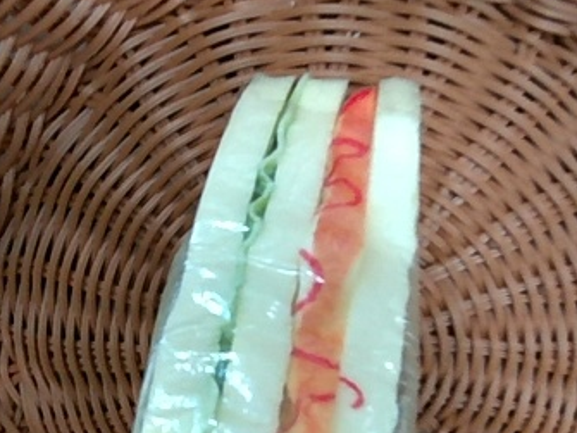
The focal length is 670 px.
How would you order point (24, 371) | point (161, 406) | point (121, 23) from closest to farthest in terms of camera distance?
point (161, 406)
point (121, 23)
point (24, 371)

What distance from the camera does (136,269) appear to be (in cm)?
20.8

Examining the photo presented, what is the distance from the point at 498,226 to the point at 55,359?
14.6 centimetres

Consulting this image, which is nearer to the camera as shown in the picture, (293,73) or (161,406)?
(161,406)

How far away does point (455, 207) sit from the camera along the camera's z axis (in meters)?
0.203

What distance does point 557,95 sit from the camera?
19.9 centimetres

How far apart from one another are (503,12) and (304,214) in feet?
0.304

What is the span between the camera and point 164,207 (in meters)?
0.206

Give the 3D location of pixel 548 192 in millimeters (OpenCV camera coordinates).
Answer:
(76, -7, 200)

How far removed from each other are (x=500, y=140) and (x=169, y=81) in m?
0.099

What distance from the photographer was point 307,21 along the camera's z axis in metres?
0.199

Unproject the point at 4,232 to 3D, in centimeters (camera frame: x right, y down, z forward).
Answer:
(-9.1, 0.5, 21.0)

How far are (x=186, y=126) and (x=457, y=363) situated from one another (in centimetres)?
11.2

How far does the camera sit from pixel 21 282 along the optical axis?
0.700 ft

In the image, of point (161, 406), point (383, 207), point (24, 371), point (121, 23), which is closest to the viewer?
point (161, 406)

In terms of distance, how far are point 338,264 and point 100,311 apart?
0.098m

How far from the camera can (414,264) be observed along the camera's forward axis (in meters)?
0.150

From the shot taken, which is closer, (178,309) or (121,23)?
(178,309)

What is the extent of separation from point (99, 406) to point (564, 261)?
0.154 meters

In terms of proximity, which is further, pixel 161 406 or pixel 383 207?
pixel 383 207

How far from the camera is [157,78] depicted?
0.199 meters

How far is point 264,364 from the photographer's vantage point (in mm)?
131

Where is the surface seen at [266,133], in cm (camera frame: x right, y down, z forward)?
(-0.6, -2.0, 16.9)
